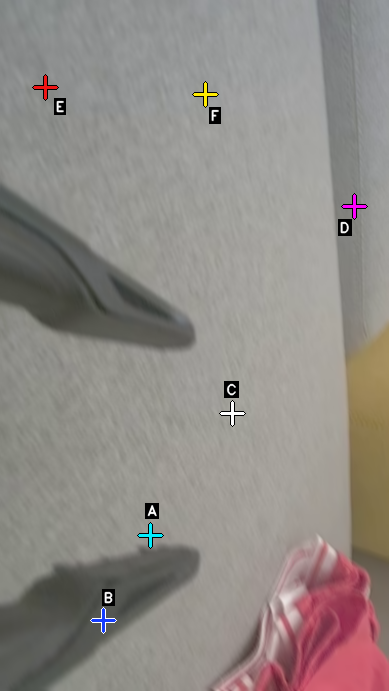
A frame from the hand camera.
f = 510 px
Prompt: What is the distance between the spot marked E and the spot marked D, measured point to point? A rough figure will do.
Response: 39 cm

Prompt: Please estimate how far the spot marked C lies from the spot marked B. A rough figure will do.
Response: 15 cm

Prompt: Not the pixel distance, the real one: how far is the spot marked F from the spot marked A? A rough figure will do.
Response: 16 cm

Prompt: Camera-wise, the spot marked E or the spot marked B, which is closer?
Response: the spot marked B

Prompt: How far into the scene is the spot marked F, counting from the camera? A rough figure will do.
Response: 19 cm

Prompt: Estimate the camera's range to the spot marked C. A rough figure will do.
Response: 22 cm

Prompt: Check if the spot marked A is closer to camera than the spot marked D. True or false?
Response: true

